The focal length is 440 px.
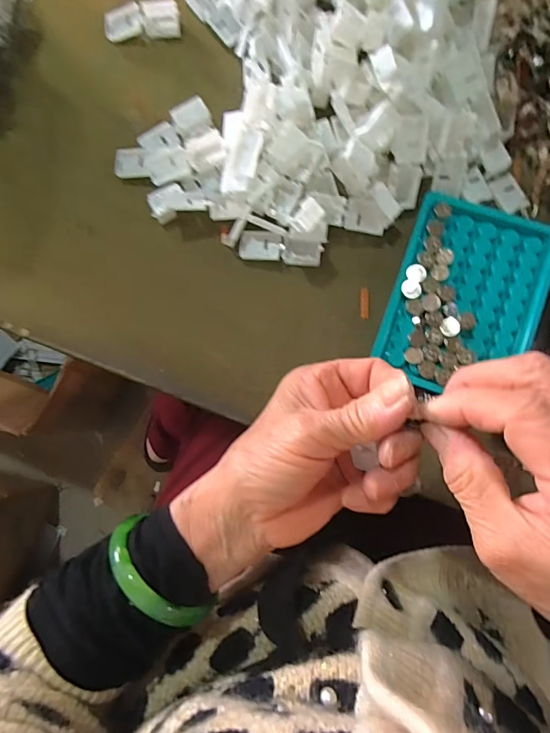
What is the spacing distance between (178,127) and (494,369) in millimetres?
276

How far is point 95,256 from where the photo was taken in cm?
31.8

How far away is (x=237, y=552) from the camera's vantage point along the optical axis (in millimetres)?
225

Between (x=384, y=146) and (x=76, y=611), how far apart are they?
13.36 inches

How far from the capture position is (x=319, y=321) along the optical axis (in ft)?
1.009

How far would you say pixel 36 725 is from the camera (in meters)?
0.213

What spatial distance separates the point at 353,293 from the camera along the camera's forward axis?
31.1 centimetres

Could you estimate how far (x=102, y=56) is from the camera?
1.131 feet

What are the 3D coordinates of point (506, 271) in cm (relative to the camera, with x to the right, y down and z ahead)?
(15.7, -6.4, 30.5)

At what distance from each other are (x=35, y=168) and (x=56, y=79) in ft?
0.248

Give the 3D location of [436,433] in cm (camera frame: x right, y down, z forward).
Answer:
(7.2, 3.0, 19.7)

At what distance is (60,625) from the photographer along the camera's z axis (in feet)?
0.776

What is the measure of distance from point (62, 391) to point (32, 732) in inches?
22.89

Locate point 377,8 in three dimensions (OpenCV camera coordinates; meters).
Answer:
(0.067, -0.234, 0.299)

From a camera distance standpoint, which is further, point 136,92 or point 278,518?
point 136,92

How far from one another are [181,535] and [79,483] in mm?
876

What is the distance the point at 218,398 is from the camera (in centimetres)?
30.1

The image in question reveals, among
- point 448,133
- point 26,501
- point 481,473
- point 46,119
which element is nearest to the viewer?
point 481,473

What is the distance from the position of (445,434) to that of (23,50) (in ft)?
1.337

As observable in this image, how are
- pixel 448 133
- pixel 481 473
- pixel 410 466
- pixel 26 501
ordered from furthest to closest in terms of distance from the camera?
1. pixel 26 501
2. pixel 448 133
3. pixel 410 466
4. pixel 481 473

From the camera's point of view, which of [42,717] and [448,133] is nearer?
[42,717]

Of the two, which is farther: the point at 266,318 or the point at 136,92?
the point at 136,92

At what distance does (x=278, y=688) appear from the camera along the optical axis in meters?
0.209
